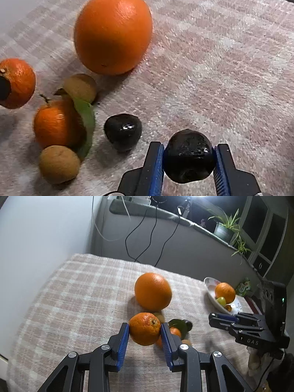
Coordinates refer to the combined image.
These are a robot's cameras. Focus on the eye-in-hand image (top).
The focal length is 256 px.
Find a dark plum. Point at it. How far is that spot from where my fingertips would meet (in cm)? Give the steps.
Where the fingertips would meet: at (188, 156), depth: about 12.9 cm
Dark plum: at (187, 161), depth: about 10.8 cm
Forward = object depth - fingertip depth = 10.8 - 12.9 = -2.1 cm
Right of the fingertips: about 0.0 cm
Down from the fingertips: about -0.4 cm
Straight-line distance = sqrt(forward^2 + right^2 + down^2) = sqrt((-2.1)^2 + 0.0^2 + (-0.4)^2) = 2.1 cm
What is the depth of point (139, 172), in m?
0.098
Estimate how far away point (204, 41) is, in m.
0.219
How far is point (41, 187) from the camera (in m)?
0.146
